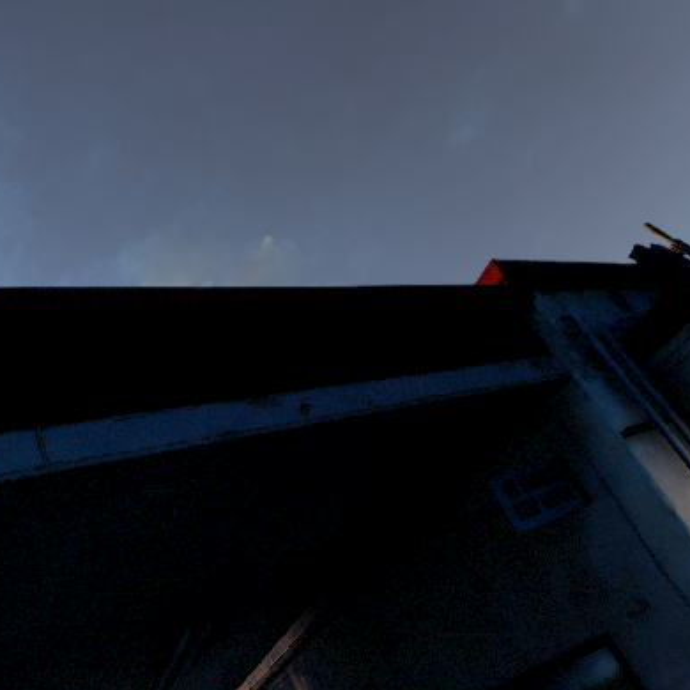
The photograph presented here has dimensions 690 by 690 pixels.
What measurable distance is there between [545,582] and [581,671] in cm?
68

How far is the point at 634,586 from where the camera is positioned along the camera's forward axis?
131 inches

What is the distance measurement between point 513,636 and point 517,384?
2330mm

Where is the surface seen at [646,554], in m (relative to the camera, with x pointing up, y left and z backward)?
(-1.34, -1.91, -3.23)

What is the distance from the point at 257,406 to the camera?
2.57m

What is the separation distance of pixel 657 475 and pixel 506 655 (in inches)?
85.3

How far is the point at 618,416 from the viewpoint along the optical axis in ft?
11.5

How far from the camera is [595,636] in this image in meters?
3.59

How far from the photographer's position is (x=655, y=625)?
3.20 m

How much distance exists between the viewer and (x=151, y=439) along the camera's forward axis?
2.29m

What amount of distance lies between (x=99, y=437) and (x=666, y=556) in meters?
3.14

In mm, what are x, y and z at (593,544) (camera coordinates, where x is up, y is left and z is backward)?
(-1378, -1710, -3566)

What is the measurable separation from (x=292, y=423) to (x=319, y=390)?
0.26 meters

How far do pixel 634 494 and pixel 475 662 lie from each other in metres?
2.43

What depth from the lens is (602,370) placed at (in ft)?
12.5

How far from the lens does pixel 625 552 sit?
336 cm

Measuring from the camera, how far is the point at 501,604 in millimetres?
4352

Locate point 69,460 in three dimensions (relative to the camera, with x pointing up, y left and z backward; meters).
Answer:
(-0.43, 0.95, -2.13)
